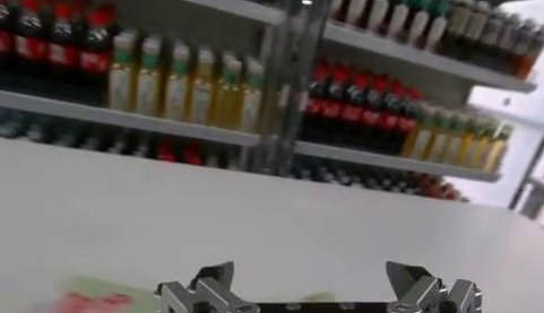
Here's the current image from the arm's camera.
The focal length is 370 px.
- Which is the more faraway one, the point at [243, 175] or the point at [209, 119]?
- the point at [209, 119]
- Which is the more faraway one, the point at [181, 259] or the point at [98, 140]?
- the point at [98, 140]
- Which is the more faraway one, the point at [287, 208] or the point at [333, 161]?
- the point at [333, 161]
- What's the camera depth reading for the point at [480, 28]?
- 123.4 cm
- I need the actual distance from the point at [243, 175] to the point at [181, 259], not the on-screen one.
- 26.4 cm
